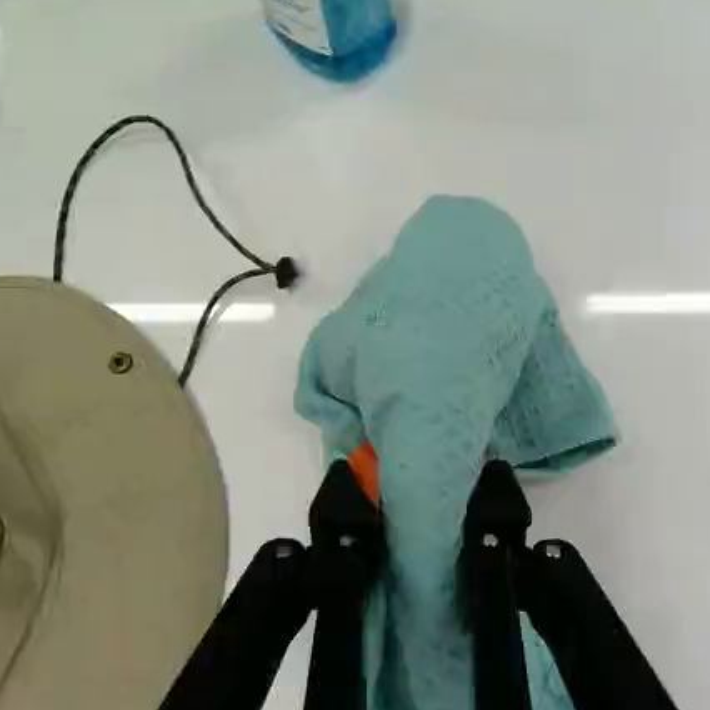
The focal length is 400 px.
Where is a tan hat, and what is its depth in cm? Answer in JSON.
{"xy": [45, 509], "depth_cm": 19.8}
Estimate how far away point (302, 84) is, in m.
0.269
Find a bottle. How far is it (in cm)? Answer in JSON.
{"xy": [327, 12], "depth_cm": 22.4}
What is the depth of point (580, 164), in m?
0.238
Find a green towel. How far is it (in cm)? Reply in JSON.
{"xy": [445, 365], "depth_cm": 11.5}
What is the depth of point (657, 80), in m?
0.246
